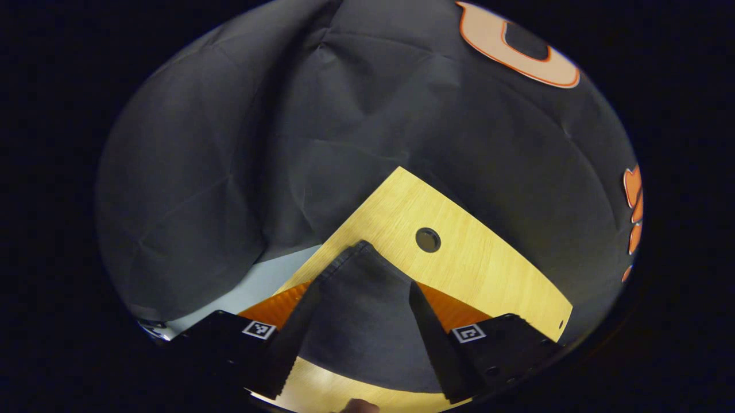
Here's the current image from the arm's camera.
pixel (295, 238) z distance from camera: 86.7 centimeters
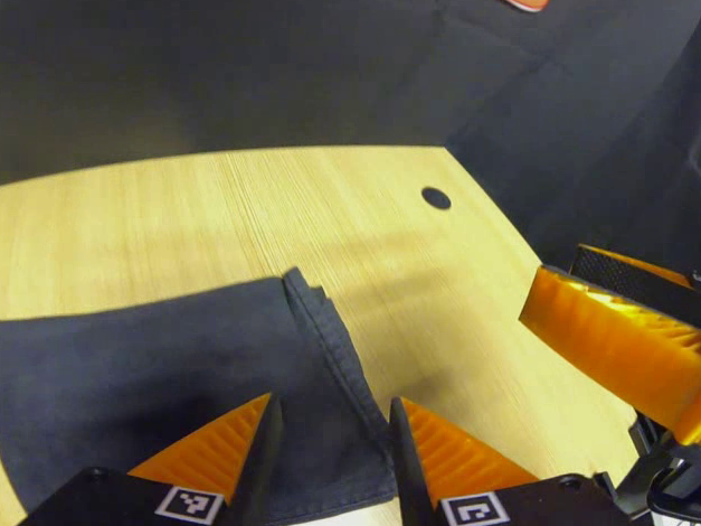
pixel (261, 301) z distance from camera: 33.7 centimeters
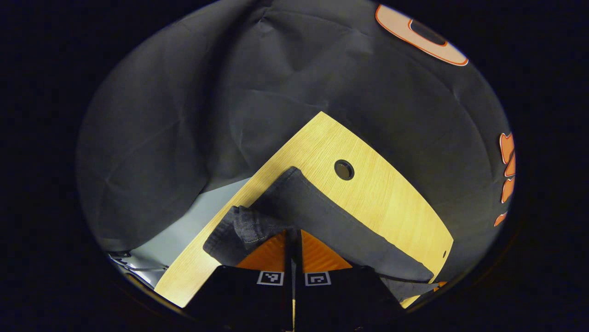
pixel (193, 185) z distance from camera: 69.1 centimeters
